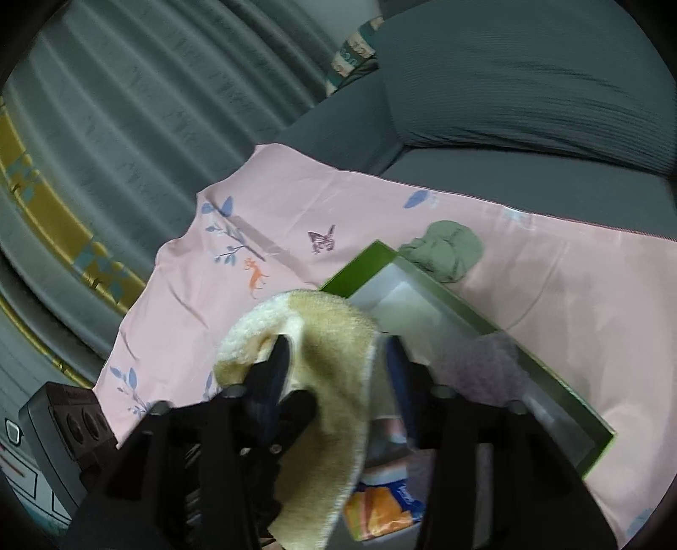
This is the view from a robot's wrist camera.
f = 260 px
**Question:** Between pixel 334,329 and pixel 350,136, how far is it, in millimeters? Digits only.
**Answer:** 575

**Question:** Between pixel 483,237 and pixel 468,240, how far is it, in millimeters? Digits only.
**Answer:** 26

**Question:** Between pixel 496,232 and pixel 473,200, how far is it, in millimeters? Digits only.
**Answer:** 68

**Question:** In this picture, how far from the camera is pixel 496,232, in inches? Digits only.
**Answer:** 10.4

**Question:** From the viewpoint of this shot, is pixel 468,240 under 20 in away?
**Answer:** yes

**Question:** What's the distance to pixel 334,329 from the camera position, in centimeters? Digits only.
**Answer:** 12.4

